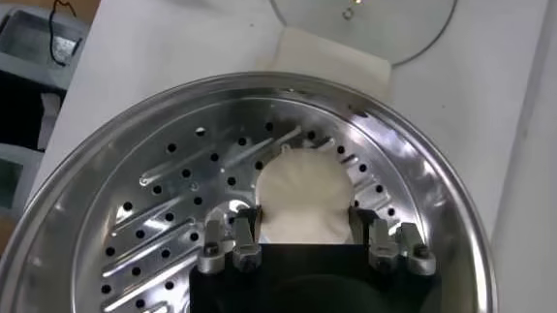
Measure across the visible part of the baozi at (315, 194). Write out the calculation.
True span ≈ 7.2 cm
Edges: (256, 194), (354, 194)
Apparent span = 354 − 256 = 98 px
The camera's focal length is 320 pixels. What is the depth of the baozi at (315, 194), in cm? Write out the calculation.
Distance from the camera = focal length × true span ÷ apparent span = 320 × 7.2 ÷ 98 = 23.5 cm
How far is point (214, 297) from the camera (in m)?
0.130
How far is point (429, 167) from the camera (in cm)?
21.7
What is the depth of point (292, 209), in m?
0.228
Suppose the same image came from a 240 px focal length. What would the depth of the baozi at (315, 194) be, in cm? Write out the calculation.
Distance from the camera = focal length × true span ÷ apparent span = 240 × 7.2 ÷ 98 = 17.6 cm
